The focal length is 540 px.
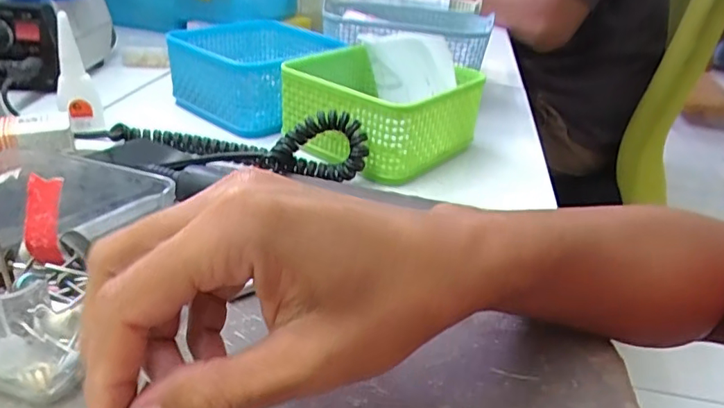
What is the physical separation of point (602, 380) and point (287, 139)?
25.5 centimetres

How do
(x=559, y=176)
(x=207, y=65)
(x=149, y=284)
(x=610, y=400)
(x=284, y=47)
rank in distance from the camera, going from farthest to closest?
(x=559, y=176)
(x=284, y=47)
(x=207, y=65)
(x=610, y=400)
(x=149, y=284)

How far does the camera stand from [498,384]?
0.245 m

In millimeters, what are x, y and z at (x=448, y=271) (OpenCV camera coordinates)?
(30, 24, 189)

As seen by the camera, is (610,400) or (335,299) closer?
(335,299)

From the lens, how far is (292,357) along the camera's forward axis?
0.164 m

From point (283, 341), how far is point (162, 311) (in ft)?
0.121

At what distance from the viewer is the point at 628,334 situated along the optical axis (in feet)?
0.926

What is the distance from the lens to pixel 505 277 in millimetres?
206

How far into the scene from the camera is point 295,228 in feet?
0.538

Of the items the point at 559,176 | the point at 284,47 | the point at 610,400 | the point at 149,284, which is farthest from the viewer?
the point at 559,176

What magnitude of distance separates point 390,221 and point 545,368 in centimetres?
12.4

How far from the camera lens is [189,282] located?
0.521ft

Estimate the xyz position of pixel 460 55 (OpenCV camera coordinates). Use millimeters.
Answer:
(94, -142, 521)

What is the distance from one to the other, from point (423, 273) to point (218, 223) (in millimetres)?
69

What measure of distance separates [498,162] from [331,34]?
0.676ft

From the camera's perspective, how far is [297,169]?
40.1 cm

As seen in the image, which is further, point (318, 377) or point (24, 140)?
point (24, 140)

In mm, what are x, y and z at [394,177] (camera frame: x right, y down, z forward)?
(24, -19, 405)

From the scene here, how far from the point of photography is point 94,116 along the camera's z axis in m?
0.440

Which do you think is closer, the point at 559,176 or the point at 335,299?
the point at 335,299

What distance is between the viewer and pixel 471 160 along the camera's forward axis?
0.467 metres

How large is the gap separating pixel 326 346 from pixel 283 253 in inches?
1.24
